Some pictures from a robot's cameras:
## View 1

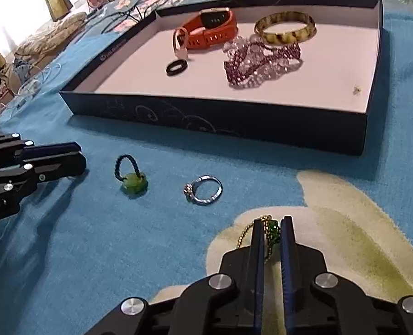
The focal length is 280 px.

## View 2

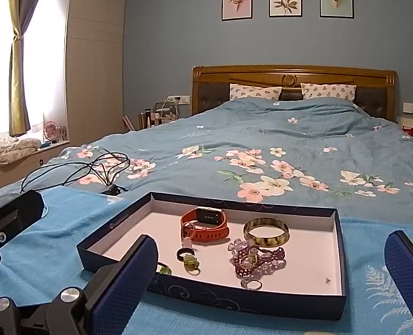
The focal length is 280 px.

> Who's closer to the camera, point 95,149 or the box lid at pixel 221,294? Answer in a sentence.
Of point 95,149 and the box lid at pixel 221,294, the camera is closer to the box lid at pixel 221,294.
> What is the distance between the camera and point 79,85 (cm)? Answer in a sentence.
From the lens, point 79,85 is about 246.8 centimetres away.
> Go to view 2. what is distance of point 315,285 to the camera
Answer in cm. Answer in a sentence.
From the lens, point 315,285 is about 26.4 centimetres away.
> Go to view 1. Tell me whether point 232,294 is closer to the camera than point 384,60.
yep
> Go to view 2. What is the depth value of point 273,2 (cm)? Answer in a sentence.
Relative to the camera, point 273,2 sits at a depth of 213.3 centimetres.
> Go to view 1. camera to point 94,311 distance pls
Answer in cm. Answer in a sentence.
Point 94,311 is at a depth of 13.8 centimetres.
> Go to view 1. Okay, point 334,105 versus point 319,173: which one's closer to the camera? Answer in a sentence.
Checking point 334,105 against point 319,173, the one with less depth is point 319,173.
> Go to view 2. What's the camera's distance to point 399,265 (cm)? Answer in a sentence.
Along the camera's viewing axis, point 399,265 is 8.3 centimetres out.
